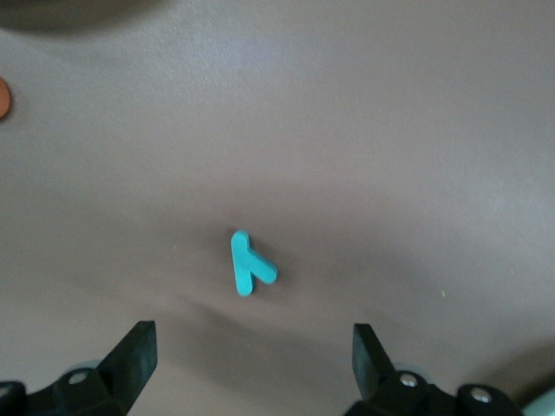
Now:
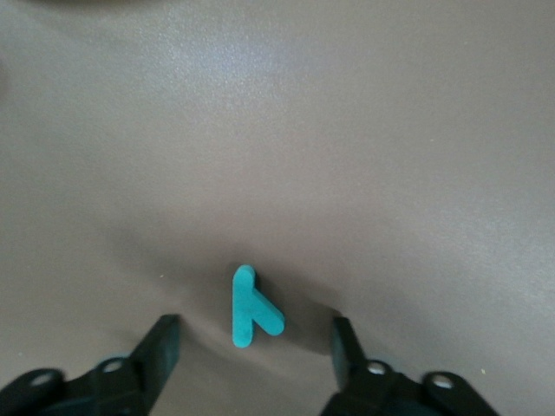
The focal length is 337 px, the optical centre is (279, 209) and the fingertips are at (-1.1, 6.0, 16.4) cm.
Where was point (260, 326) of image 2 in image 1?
[257, 277]
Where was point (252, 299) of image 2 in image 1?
[249, 256]
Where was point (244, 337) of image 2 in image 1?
[245, 286]
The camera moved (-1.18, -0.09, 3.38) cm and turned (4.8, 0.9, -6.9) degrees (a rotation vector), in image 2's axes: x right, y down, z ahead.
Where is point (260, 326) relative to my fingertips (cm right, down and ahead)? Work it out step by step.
In image 1: (257, 277)
Lens distortion: small
With the camera's turn undone = (257, 277) rotated by (-4.8, -0.9, 6.9) degrees = (241, 303)
Shift in y = 303 − 326 = -23 px
Pixels from centre = 303 − 209 = 94 px
Depth = (focal length × move down − pixels from centre × move ahead) ÷ shift = (337 × (-0.09) − 94 × 3.38) ÷ (-23) = (-30.33 − 317.72) ÷ (-23) = -348.05 ÷ (-23) = 15.1 cm
Right of the camera = (x − centre x) × depth ÷ focal length = (260 − 279) × 15.1 ÷ 337 = -0.9 cm
Down from the camera = (y − centre y) × depth ÷ focal length = (326 − 209) × 15.1 ÷ 337 = 5.2 cm
From the fingertips = (right, down, depth) − fingertips = (-0.9, 5.2, 15.1) − (-1.1, 6.0, 16.4) = (0.2, -0.8, -1.3) cm
Would closing now pinch that exact spot? yes
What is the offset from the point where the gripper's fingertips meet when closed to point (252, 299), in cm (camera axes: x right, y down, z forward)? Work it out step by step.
In image 1: (249, 256)
Lens distortion: small
With the camera's turn undone = (249, 256) rotated by (-4.8, -0.9, 6.9) degrees = (236, 281)
Shift in y = 281 − 299 = -18 px
Pixels from centre = 281 − 209 = 72 px
Depth = (focal length × move down − pixels from centre × move ahead) ÷ shift = (337 × (-0.09) − 72 × 3.38) ÷ (-18) = (-30.33 − 243.36) ÷ (-18) = -273.69 ÷ (-18) = 15.2 cm
Right of the camera = (x − centre x) × depth ÷ focal length = (252 − 279) × 15.2 ÷ 337 = -1.2 cm
Down from the camera = (y − centre y) × depth ÷ focal length = (299 − 209) × 15.2 ÷ 337 = 4.1 cm
From the fingertips = (right, down, depth) − fingertips = (-1.2, 4.1, 15.2) − (-1.1, 6.0, 16.4) = (-0.1, -1.9, -1.2) cm
Would closing now pinch that exact spot? no
